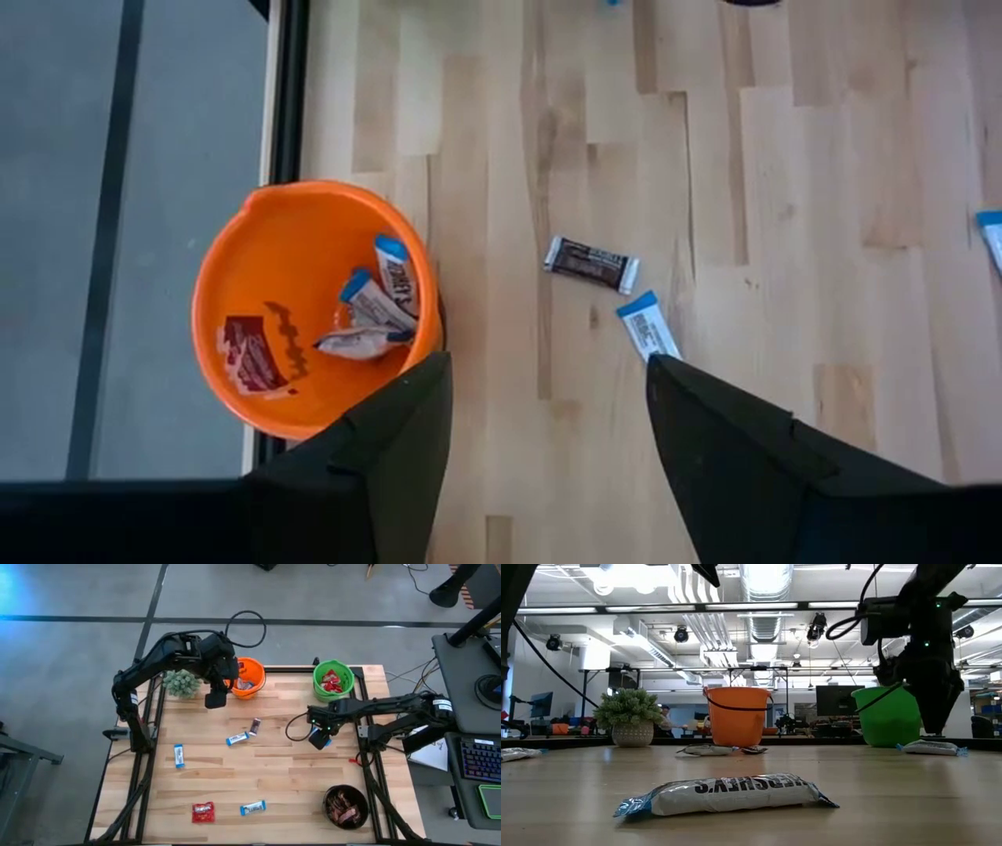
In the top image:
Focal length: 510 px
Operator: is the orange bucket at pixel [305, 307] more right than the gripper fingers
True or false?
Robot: false
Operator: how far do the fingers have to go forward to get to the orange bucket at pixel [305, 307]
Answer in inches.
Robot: Approx. 11.8in.
